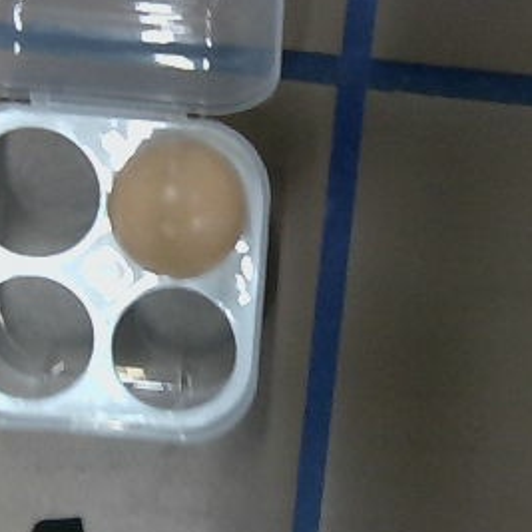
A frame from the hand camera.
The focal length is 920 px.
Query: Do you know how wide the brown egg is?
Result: 3.9 cm.
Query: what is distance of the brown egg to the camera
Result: 26.1 cm.
